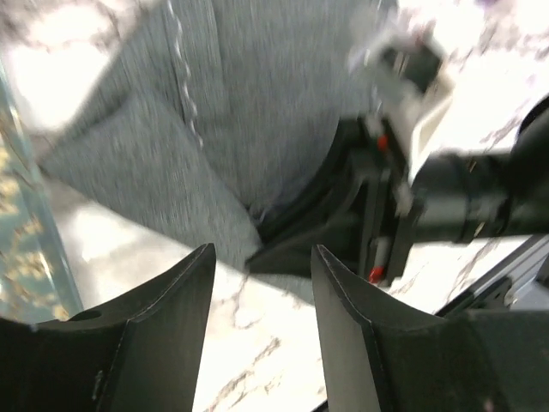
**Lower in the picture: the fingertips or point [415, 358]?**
point [415, 358]

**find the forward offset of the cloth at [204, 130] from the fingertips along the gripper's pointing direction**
approx. 4.0 inches

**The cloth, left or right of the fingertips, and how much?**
left 1.6 inches

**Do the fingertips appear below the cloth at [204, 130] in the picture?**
yes

